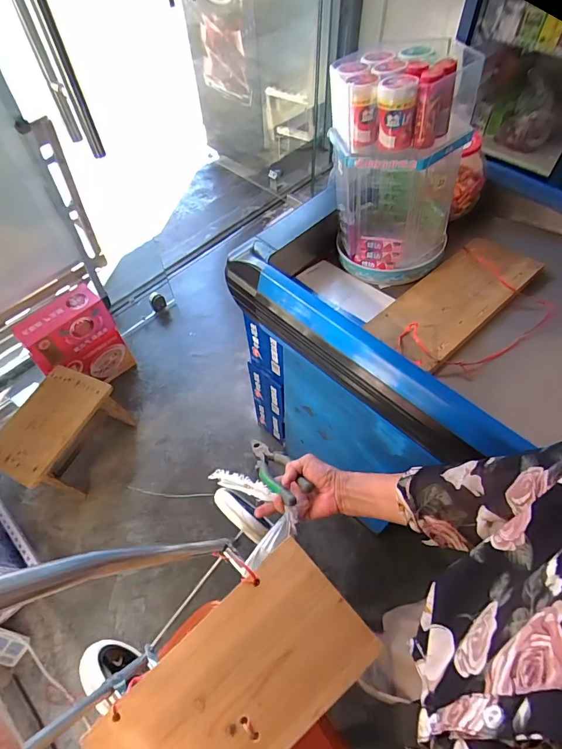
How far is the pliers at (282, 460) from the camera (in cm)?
66.4
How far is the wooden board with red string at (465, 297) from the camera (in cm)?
72.2
